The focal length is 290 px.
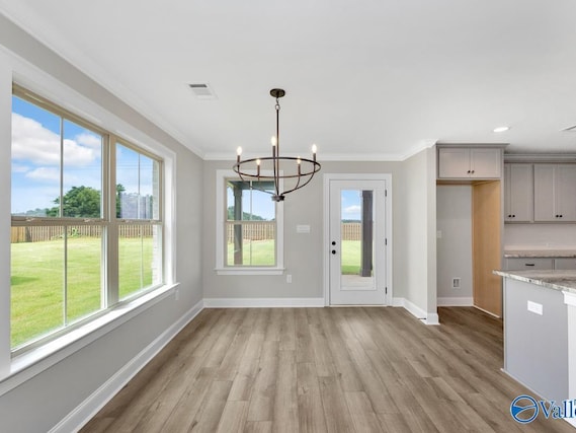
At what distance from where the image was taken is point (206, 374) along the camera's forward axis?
2578 millimetres

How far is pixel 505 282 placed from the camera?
2.57 meters

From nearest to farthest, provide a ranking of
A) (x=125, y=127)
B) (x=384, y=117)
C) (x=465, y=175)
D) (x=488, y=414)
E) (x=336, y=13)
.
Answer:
(x=336, y=13)
(x=488, y=414)
(x=125, y=127)
(x=384, y=117)
(x=465, y=175)

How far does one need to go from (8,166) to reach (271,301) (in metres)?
3.65

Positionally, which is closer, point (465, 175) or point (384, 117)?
point (384, 117)

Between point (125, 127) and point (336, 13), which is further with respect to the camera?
point (125, 127)

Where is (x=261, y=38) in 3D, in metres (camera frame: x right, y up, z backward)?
(-0.15, 1.05, -1.69)

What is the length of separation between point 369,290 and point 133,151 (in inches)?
150

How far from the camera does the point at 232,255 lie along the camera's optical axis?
4590 mm

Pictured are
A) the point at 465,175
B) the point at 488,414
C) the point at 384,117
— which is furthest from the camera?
the point at 465,175

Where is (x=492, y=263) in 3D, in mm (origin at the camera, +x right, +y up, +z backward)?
(2970, -676, -4107)

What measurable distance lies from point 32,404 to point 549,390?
3420 millimetres

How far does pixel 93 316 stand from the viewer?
7.25 ft

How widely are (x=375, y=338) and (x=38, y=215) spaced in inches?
131

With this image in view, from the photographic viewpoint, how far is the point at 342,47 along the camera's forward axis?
69.7 inches

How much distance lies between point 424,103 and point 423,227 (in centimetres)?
183

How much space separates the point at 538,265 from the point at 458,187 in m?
1.51

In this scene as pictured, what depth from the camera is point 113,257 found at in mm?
2445

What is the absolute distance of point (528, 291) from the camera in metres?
2.30

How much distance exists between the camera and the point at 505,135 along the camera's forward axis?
351 centimetres

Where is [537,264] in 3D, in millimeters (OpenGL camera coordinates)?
(3521, -673, -3990)

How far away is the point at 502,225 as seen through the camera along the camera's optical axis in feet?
13.0
